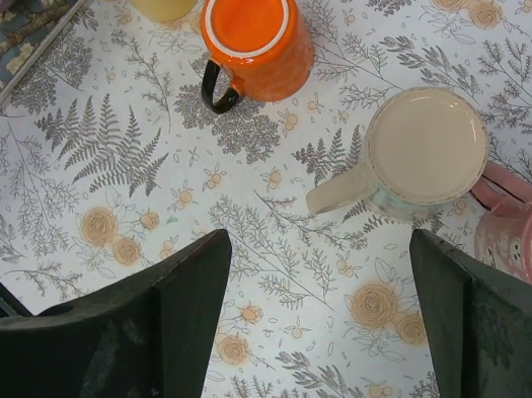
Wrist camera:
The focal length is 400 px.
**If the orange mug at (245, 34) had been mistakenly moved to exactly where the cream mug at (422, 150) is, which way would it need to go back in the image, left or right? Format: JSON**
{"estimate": "left"}

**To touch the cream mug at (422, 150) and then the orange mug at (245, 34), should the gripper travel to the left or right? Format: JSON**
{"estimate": "left"}

